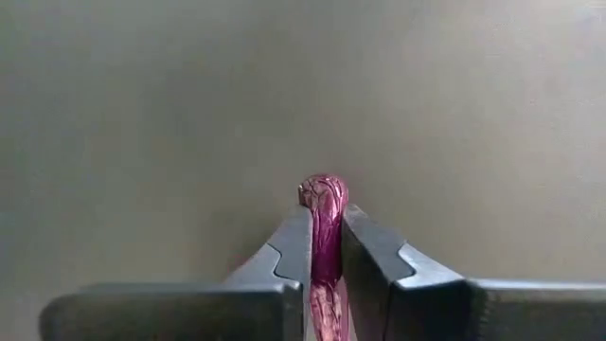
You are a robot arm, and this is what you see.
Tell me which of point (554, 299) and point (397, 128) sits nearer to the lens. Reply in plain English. point (554, 299)
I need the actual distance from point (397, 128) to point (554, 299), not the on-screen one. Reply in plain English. About 5.0 inches apart.
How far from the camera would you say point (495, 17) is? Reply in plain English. Depth: 6.2 inches.
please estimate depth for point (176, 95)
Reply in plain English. Depth: 6.6 inches.
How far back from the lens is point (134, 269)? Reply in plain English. 6.2 inches, roughly.
